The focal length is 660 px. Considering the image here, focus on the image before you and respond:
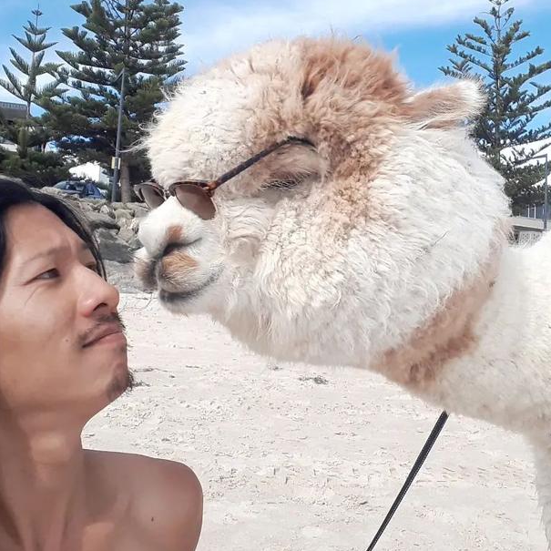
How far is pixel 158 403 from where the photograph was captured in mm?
4559

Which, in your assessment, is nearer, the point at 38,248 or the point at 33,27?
the point at 38,248

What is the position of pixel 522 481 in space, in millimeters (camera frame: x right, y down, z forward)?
(1366, 1137, 3662)

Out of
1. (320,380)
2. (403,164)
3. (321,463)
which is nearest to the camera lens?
(403,164)

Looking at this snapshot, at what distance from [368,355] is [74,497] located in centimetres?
64

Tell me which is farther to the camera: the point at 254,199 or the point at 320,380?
the point at 320,380

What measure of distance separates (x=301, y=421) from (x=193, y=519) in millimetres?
3048

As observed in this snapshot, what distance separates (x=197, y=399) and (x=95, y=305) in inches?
147

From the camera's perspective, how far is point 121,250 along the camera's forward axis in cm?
1249

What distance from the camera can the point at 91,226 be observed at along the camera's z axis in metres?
1.58

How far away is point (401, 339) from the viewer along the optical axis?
1.19 meters

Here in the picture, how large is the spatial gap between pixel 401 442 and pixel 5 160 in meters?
19.5

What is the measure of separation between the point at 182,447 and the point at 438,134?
9.98 feet

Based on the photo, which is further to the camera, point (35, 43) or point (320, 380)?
point (35, 43)

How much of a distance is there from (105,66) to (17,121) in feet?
11.0

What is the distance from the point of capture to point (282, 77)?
3.83ft

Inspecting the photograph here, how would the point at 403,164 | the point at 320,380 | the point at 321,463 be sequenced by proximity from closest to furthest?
the point at 403,164 < the point at 321,463 < the point at 320,380

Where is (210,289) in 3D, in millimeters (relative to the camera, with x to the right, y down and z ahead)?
(-113, 24, 1156)

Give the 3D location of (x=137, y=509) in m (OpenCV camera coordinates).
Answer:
(-0.29, 0.49, 1.42)

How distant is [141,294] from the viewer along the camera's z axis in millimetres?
9124

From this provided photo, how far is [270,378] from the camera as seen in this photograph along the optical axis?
5.50 m

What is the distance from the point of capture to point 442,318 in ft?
3.94

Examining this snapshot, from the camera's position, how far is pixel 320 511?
10.4 feet
